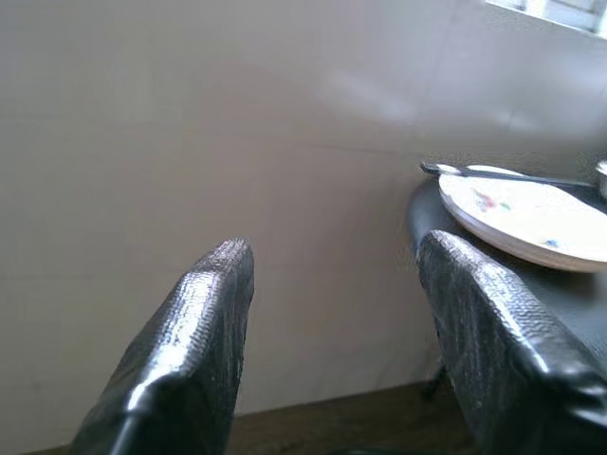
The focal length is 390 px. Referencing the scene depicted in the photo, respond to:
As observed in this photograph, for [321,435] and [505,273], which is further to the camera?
[321,435]

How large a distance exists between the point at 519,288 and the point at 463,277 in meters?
0.010

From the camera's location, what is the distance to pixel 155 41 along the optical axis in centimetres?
41.6

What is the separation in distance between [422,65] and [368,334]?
1.822ft

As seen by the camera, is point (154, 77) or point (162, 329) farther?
point (154, 77)

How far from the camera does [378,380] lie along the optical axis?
37.20 inches

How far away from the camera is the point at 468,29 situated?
0.518m

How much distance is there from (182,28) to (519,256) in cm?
42.6

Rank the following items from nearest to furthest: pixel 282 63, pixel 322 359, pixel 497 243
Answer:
pixel 497 243 → pixel 282 63 → pixel 322 359

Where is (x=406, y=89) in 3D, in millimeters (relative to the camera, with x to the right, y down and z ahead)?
(144, -187, 538)

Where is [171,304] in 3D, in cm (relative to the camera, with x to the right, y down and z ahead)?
(-2.3, 1.4, 6.8)

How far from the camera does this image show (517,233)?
1.265 feet

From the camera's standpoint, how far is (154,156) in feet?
1.589

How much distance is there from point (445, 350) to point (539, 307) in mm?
26

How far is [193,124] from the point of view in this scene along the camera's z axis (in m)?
0.476

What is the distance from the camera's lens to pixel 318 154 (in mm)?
552

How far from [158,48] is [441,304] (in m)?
0.437

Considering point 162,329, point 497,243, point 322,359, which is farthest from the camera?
point 322,359

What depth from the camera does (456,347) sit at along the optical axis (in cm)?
7.8

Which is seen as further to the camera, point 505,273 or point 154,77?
point 154,77

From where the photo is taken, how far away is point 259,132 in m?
0.507

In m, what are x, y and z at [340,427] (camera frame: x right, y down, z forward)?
(0.088, 0.478, 0.898)

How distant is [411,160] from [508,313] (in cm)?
57.5
